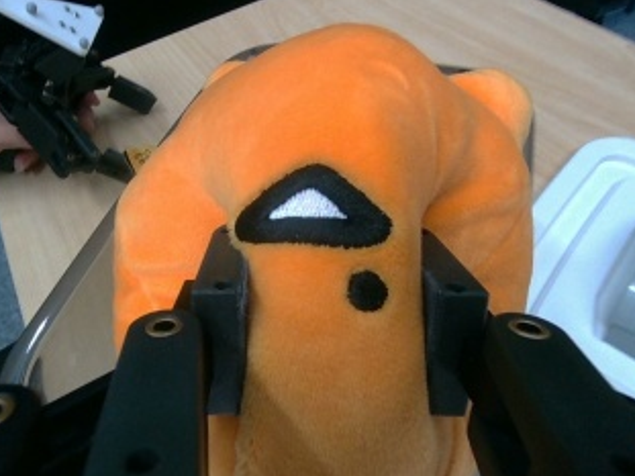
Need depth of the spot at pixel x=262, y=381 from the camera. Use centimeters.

~8 centimeters

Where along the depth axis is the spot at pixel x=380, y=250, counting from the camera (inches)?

~3 inches

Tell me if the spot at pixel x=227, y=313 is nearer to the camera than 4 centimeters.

nope

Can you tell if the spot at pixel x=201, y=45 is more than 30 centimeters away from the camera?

yep

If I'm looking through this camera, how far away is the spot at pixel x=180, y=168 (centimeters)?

~11 centimeters

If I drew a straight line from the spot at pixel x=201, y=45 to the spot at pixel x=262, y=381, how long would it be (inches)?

~19 inches

